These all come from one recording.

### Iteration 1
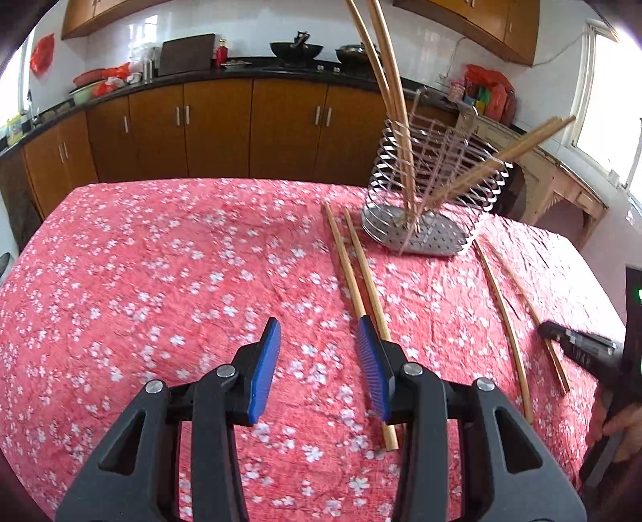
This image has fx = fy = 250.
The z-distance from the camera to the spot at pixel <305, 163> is 1305 mm.

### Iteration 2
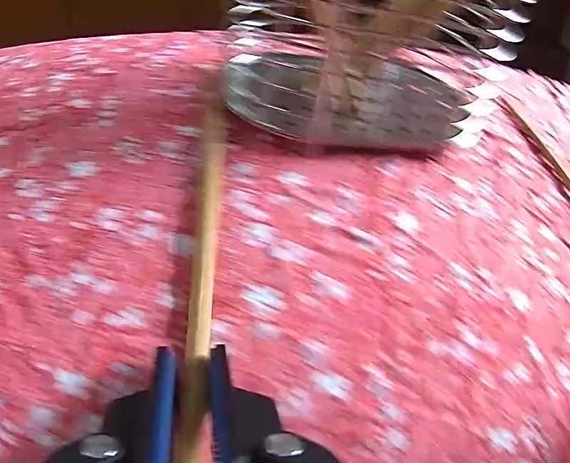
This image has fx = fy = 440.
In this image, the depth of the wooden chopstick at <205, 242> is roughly 151 mm.
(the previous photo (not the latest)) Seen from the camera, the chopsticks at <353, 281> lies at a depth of 205 mm.
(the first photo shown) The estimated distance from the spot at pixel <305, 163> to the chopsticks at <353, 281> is 1239 mm.
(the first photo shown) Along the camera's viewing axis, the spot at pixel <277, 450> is 109 mm out.
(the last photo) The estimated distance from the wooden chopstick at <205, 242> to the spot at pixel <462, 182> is 137 mm.
